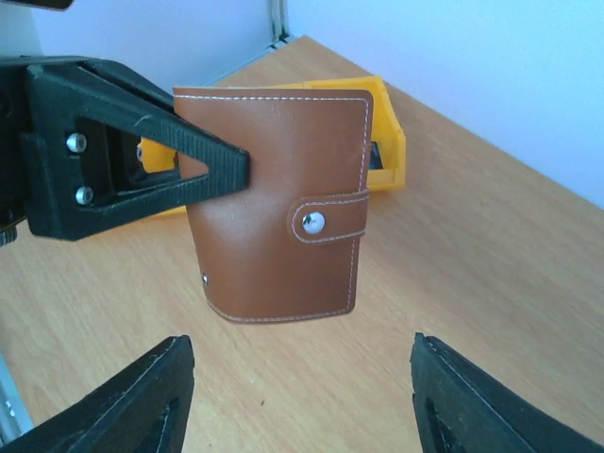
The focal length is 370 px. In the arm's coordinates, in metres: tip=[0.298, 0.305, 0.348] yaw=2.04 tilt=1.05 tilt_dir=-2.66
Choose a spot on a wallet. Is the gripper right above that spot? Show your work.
Wallet: pixel (277, 241)
Going straight down, the gripper lands at: (308, 445)
Offset right in the image ≈ -0.012 m
Offset up in the image ≈ 0.059 m
Image right, in the arm's axes = (cos(yaw), sin(yaw)) = (cos(2.04), sin(2.04)) = (-0.452, 0.892)
Image up, in the arm's axes = (-sin(yaw), cos(yaw)) = (-0.892, -0.452)
Move = offset right * image right + offset up * image up = -0.012 * (-0.452, 0.892) + 0.059 * (-0.892, -0.452) = (-0.047, -0.037) m
Goal = tip + move = (0.298, 0.305) + (-0.047, -0.037) = (0.251, 0.268) m
Length of the move = sqrt((-0.047)^2 + (-0.037)^2) = 0.060 m
Lined up (within 0.02 m)? 0.060 >= 0.02, so no
